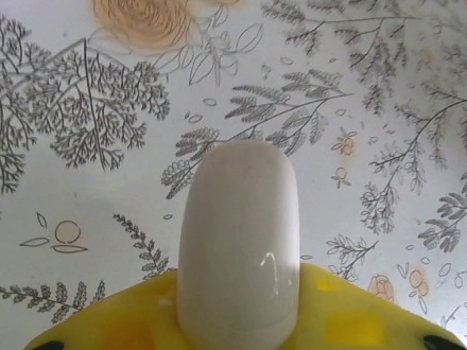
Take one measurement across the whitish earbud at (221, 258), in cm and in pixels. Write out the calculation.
Physical span ≈ 2.0 cm
Edges: (178, 258), (299, 258)
Apparent span = 299 - 178 = 121 px
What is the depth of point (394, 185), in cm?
20.7
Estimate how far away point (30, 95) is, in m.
0.135
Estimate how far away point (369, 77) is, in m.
0.219
